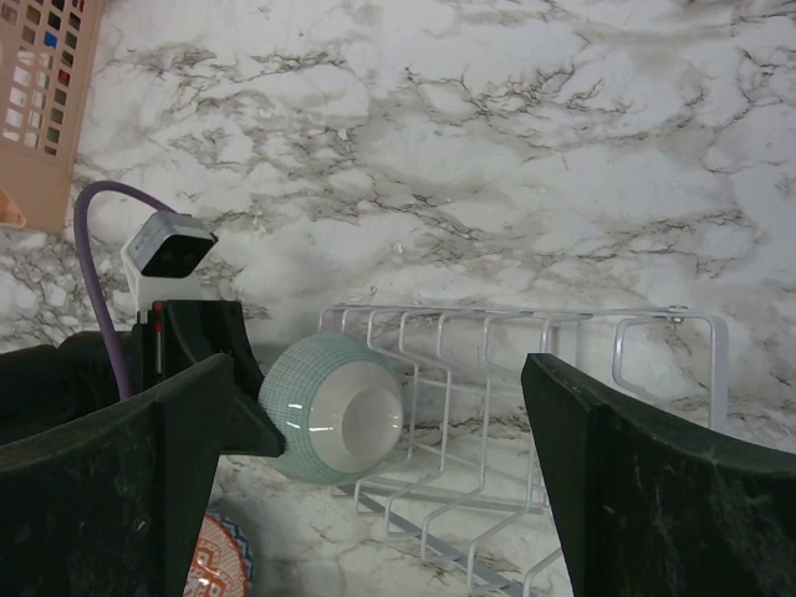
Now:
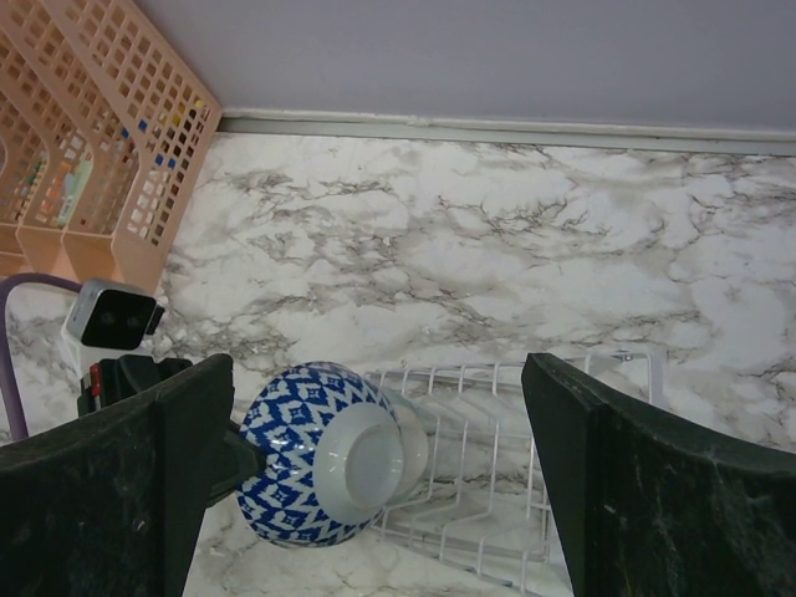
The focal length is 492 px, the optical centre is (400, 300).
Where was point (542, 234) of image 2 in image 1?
[542, 115]
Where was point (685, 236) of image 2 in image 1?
[731, 110]
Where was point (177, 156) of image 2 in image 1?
[56, 28]
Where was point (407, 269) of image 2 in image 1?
[371, 170]
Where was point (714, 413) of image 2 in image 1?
[750, 338]
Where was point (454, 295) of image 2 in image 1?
[431, 201]
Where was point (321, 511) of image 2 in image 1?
moved
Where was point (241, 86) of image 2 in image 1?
out of view
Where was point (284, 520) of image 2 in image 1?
moved
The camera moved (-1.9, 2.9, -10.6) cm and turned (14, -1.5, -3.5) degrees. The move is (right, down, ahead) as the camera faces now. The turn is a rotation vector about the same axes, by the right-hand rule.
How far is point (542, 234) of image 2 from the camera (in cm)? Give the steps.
In image 1: (542, 115)
Lens distortion: small
Corrected for the turn = (542, 115) rotated by (-14, 1.5, 3.5) degrees = (555, 251)
Parallax in y = 251 - 234 = 17 px
Pixels from centre = 251 - 300 = -49 px
Depth = (focal length × move down - pixels from centre × move ahead) / parallax = (492 × 2.9 - (-49) × (-10.6)) / 17 = (1426.8 - 519.4) / 17 = 907.4 / 17 = 53.4 cm
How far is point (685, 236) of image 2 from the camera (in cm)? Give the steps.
In image 1: (731, 110)
Lens distortion: small
Corrected for the turn = (731, 110) rotated by (-14, 1.5, 3.5) degrees = (738, 256)
Parallax in x = 738 - 685 = 53 px
Pixels from centre = 738 - 400 = 338 px
Depth = (focal length × move right - pixels from centre × move ahead) / parallax = (492 × (-1.9) - 338 × (-10.6)) / 53 = (-934.8 - (-3582.8)) / 53 = 2648 / 53 = 50.0 cm
